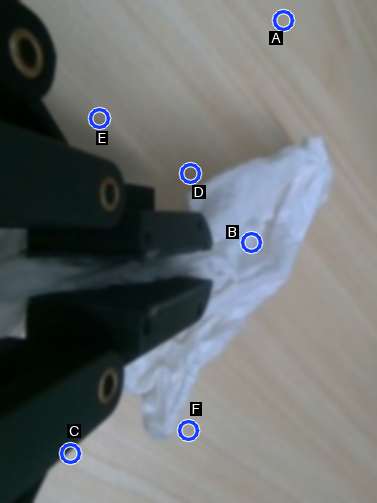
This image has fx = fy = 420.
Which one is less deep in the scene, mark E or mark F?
mark E
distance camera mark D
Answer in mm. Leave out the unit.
132
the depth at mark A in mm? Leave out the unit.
144
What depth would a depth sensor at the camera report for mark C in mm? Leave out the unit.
133
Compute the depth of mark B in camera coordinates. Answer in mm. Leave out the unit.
135
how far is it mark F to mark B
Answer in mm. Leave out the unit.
72
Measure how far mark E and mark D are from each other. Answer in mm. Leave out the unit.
32
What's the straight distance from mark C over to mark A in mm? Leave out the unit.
161
